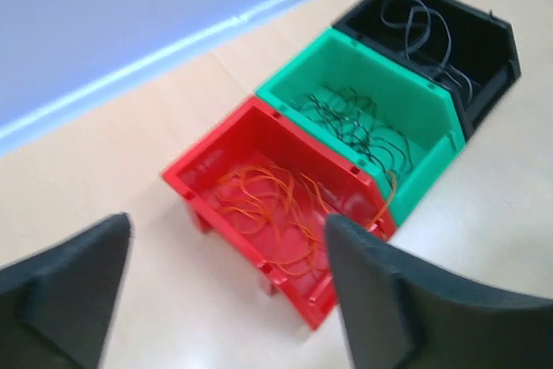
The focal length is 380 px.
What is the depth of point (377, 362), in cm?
9.9
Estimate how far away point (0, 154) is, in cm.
44.6
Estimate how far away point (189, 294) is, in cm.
35.8
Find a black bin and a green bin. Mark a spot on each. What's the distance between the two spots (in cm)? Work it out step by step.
Black bin: pixel (399, 21), depth ≈ 45.8 cm
Green bin: pixel (371, 109), depth ≈ 42.8 cm
Offset in the image plane ≈ 12.1 cm
Depth offset = 45.8 - 42.8 = 3.0 cm
Straight-line distance = sqrt(offset in the image plane^2 + depth offset^2) = sqrt(12.1^2 + 3.0^2) = 12.5 cm
